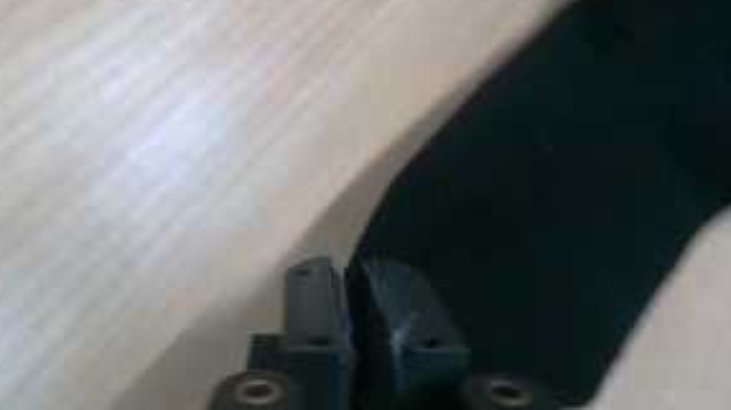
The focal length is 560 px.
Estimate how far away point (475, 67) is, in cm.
17.0
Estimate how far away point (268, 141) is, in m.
0.142
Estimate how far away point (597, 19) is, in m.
0.187
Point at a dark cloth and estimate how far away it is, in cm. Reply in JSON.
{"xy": [546, 205], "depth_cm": 15.0}
